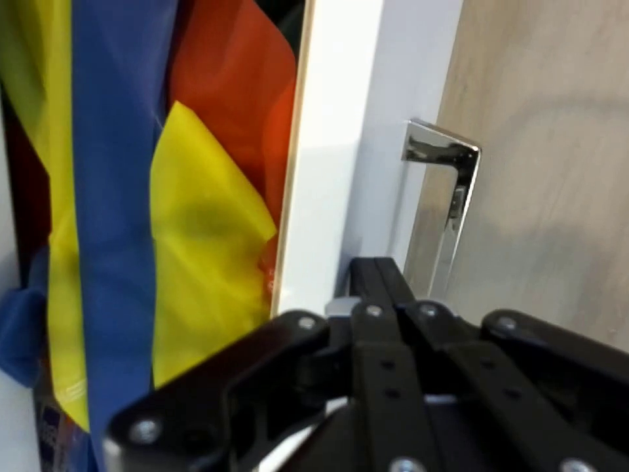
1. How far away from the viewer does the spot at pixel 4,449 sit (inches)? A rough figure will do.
9 inches
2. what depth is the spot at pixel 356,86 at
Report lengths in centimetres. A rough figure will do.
13 centimetres
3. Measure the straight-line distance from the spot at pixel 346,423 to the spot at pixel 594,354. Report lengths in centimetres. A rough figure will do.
6 centimetres
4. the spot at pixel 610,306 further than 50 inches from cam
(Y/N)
N
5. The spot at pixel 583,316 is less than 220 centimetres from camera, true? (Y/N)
Y
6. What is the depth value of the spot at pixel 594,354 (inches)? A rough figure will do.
4 inches
